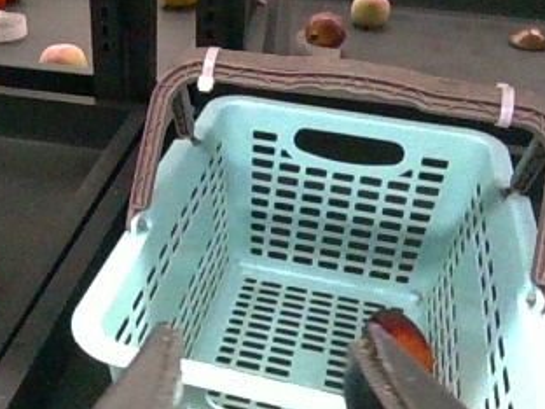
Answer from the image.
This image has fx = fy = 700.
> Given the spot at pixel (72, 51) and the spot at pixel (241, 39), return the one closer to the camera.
The spot at pixel (241, 39).
